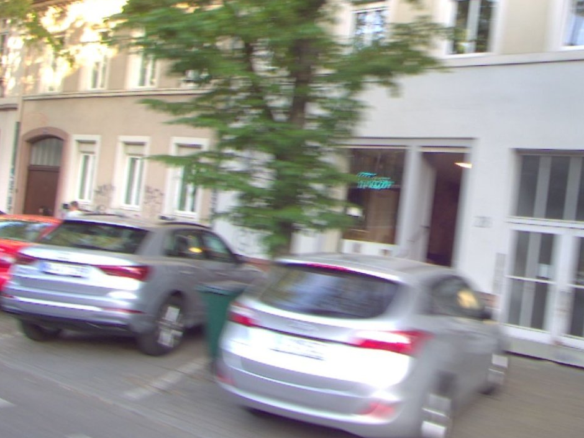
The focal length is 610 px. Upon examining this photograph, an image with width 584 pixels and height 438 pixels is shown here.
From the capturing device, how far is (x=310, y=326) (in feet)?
14.7

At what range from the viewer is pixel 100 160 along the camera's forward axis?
18.3 metres

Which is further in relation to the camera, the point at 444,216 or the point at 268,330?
the point at 444,216

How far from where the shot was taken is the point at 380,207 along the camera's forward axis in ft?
51.8

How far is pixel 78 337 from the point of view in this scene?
8.55 m

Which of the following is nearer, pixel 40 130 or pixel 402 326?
pixel 402 326

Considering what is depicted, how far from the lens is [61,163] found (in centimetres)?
1951

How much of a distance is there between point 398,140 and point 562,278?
4092 mm

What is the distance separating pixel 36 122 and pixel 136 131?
193 inches

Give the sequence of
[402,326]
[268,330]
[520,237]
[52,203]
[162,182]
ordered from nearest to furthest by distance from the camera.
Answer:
[402,326] → [268,330] → [520,237] → [162,182] → [52,203]

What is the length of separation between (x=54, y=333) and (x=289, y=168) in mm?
3815

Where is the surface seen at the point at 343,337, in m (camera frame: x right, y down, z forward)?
(0.38, 0.82, 4.39)

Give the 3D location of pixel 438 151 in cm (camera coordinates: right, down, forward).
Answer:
(275, -123, 1130)

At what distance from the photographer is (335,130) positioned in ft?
21.4

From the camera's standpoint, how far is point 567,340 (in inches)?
374

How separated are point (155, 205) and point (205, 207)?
1844mm

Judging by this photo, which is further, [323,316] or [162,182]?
[162,182]

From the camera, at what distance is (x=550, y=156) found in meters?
10.0

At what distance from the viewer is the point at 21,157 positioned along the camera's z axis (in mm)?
20994

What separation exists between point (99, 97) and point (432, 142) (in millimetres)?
10810

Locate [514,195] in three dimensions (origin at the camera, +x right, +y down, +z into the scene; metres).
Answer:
(3.92, -0.42, 10.41)

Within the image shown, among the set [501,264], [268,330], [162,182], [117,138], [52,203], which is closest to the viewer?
[268,330]

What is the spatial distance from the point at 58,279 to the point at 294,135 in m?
2.99
